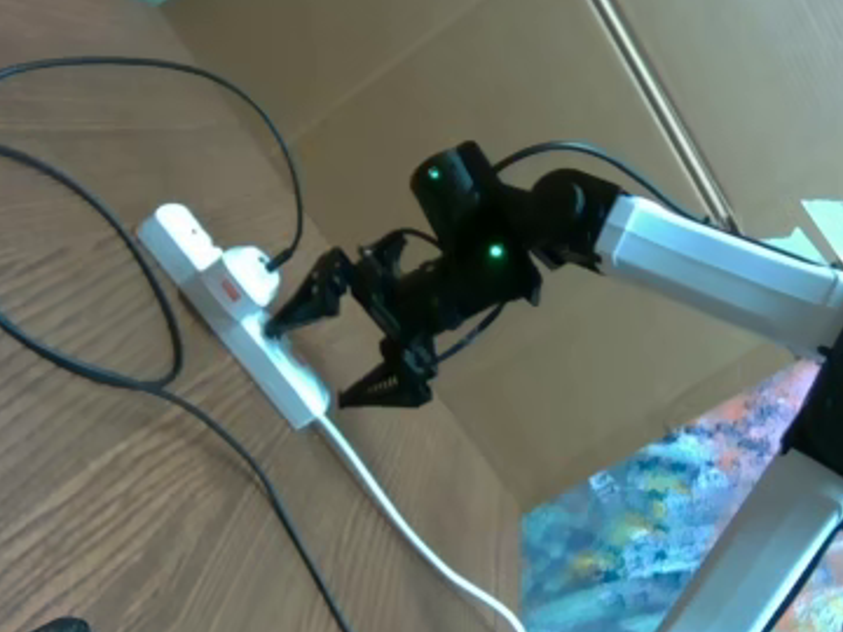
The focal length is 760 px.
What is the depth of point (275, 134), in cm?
92.9
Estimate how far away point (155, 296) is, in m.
0.561
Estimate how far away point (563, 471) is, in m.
1.077
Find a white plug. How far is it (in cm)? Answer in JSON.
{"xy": [223, 277], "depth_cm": 57.7}
